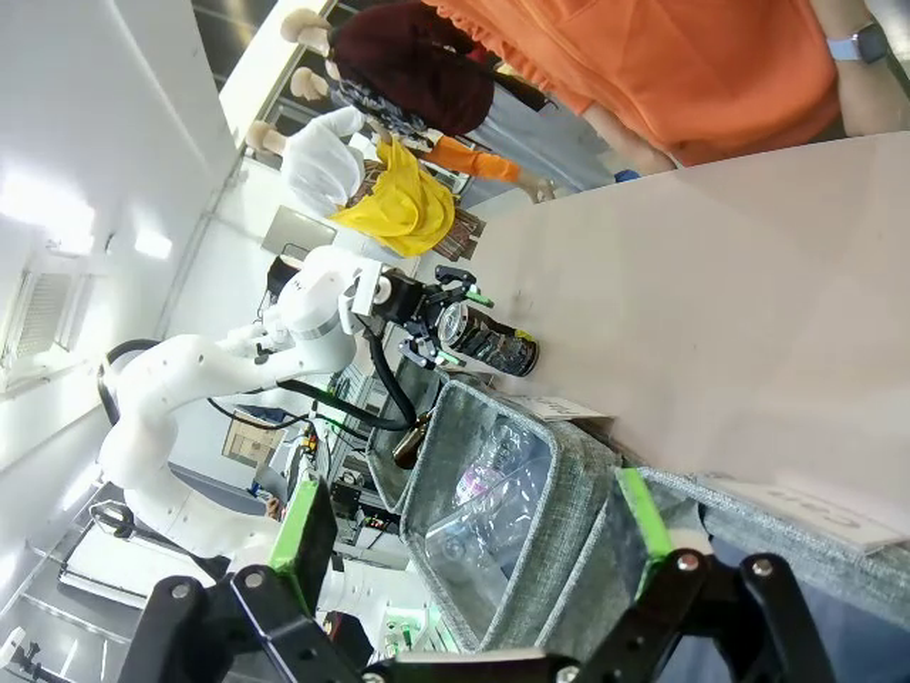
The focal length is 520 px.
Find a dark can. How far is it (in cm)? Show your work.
Pixel: (469, 330)
Endpoints: (441, 317), (535, 364)
Apparent span = √((535 − 441)² + (364 − 317)²) = 105 px
Real span ≈ 14.0 cm
Depth = focal length × real span / apparent span = 520 × 14.0 / 105 = 69.3 cm
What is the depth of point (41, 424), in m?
2.51
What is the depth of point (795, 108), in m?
0.35
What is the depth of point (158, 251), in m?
3.82
